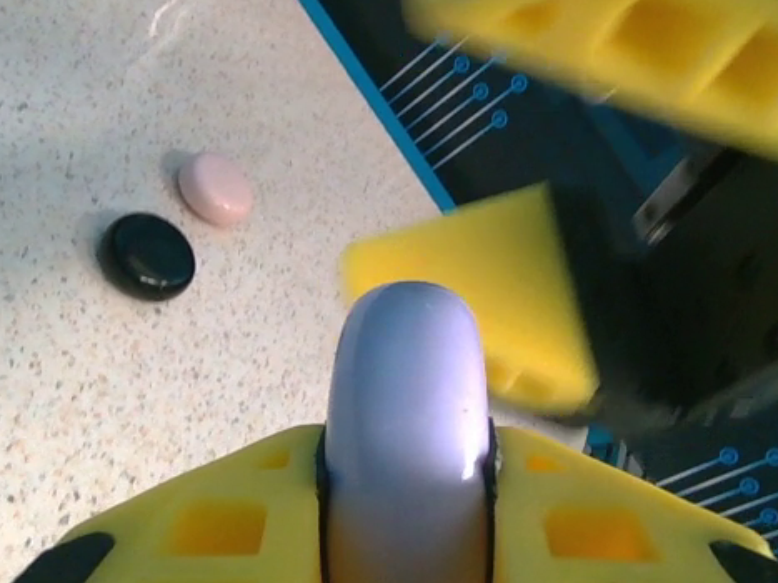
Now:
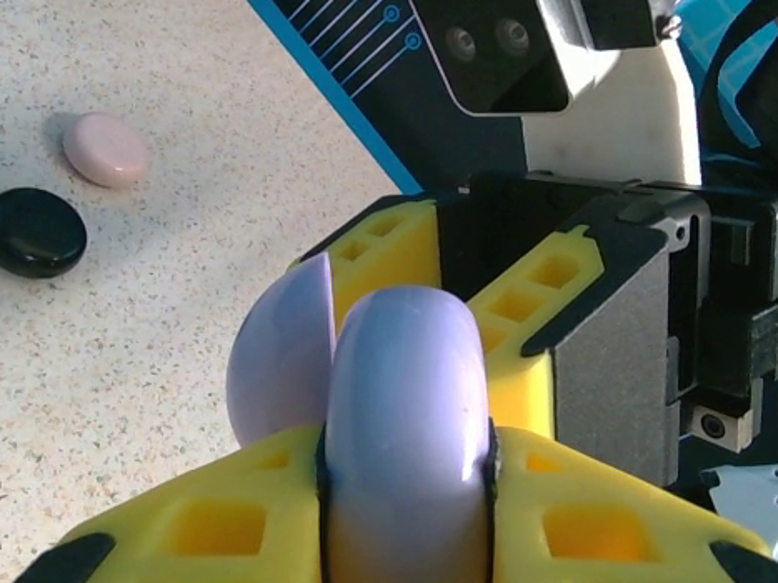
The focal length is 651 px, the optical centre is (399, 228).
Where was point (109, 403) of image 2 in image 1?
[199, 434]
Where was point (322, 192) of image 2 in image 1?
hidden
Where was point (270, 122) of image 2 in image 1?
[360, 182]
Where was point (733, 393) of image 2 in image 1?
moved
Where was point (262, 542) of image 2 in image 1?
on the gripper
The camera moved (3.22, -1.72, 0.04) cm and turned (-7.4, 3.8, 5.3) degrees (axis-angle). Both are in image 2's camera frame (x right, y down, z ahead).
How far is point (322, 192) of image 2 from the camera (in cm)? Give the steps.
Same point in image 1: hidden, so can't triangulate
Depth ≈ 56.0 cm
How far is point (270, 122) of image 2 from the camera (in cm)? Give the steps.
Same point in image 1: (360, 182)
Lens distortion: small
Without the rotation = (360, 182) rotated by (7.4, -3.8, -5.3) degrees = (307, 102)
Disparity in x = 307 − 270 = 37 px
Pixels from centre = 307 − 399 = -92 px
Depth = (focal length × move right − pixels from centre × move ahead) ÷ disparity = (651 × 3.22 − (-92) × 0.04) ÷ 37 = (2096.22 − (-3.68)) ÷ 37 = 2099.9 ÷ 37 = 56.8 cm
